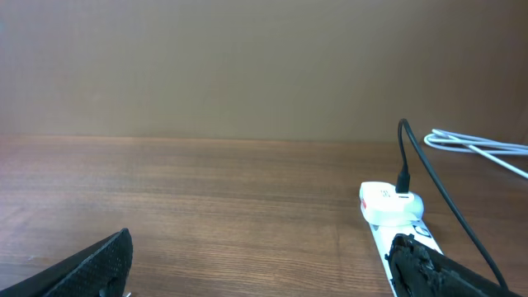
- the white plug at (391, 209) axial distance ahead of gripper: 19.6 centimeters.
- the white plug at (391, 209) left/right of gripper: Right.
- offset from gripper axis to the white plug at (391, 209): Right by 15.8 centimeters and down by 13.3 centimeters.
